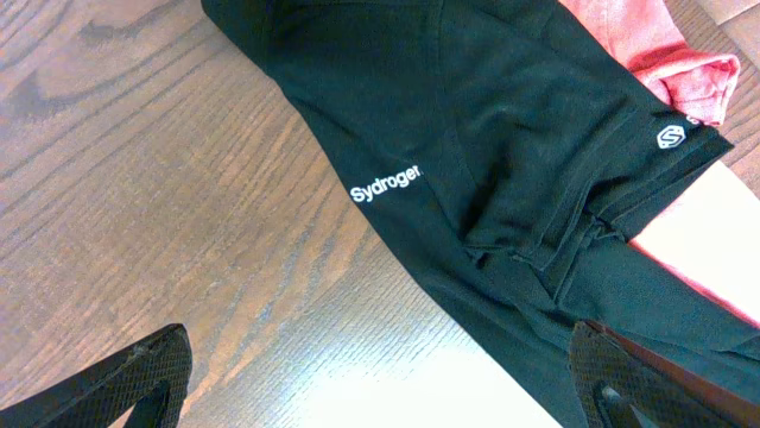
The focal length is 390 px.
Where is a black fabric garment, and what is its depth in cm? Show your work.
Position in the image: (492, 132)
Endpoints: (411, 273), (616, 63)
Size in the image = sqrt((616 - 411)**2 + (273 - 63)**2) = 293 px
Actual size ~ 22.2 cm
Distance from the camera = focal length * actual size / size in the image = 390 * 22.2 / 293 = 29.5 cm
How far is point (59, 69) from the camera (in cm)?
30.5
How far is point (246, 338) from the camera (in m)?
0.31
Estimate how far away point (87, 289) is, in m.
0.31
